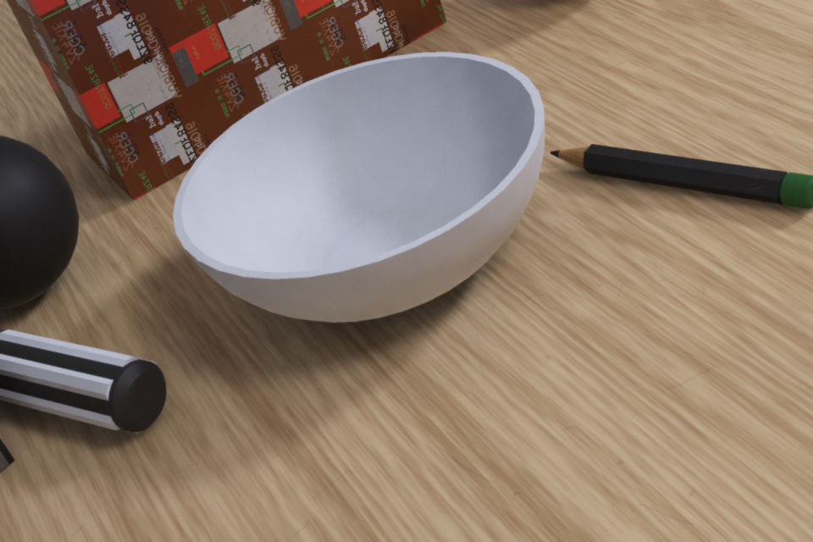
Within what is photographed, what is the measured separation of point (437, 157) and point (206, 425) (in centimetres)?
13.4

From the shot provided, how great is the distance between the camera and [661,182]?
1.423ft

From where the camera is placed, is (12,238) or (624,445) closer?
(624,445)

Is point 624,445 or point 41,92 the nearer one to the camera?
point 624,445

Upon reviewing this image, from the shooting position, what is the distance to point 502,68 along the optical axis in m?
0.441

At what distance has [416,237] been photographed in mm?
449

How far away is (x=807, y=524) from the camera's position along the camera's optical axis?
0.311 metres

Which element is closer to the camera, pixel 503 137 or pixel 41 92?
pixel 503 137

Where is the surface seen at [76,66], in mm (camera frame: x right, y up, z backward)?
(-129, 80, -501)

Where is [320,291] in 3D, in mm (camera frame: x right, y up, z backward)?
(-26, -6, -381)

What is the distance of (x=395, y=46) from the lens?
574mm

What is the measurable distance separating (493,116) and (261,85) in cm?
13.4

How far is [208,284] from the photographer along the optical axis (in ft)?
1.546

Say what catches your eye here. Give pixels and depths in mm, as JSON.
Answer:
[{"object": "bowl", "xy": [366, 186], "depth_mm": 477}]

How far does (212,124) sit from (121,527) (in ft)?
0.695

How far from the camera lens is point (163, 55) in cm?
51.8

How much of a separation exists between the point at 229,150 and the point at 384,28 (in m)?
0.135

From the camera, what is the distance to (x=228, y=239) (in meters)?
0.447
